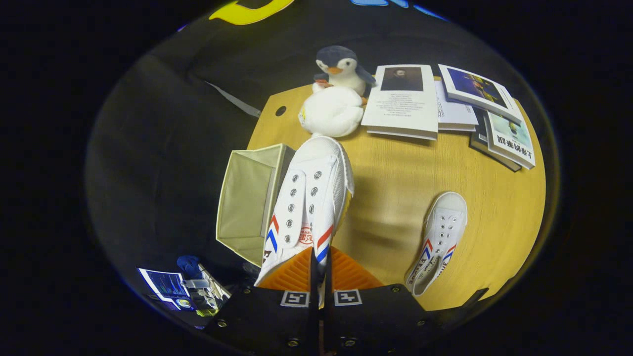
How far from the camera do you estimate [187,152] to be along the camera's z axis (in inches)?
28.74

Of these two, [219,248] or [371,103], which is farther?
[219,248]

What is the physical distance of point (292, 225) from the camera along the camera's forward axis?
143mm

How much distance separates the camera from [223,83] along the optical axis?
0.675 m

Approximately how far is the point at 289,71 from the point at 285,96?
0.491 ft

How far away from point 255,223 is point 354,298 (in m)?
0.465

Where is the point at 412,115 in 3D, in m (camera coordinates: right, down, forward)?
(0.186, -0.162, 0.266)

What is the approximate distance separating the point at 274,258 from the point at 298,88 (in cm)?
77.2

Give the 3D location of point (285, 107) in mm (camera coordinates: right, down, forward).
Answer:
(-159, -391, 629)

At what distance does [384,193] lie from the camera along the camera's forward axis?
349mm

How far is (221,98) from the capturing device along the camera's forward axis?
79.1 centimetres

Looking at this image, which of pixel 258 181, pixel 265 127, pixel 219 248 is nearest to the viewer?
pixel 258 181

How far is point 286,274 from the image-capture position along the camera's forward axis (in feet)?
0.300

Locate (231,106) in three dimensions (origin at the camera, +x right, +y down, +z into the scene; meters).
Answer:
(-0.621, -0.625, 0.878)

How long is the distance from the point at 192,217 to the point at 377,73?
4.168ft

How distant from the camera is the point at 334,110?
0.343m

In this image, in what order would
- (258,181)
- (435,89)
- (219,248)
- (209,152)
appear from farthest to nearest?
(219,248) → (209,152) → (258,181) → (435,89)

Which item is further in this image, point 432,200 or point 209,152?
point 209,152

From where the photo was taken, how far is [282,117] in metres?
0.609

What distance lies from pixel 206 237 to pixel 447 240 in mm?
1289

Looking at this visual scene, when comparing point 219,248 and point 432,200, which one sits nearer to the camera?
point 432,200

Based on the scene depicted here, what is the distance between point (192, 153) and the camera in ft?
2.495

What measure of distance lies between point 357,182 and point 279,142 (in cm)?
34.8
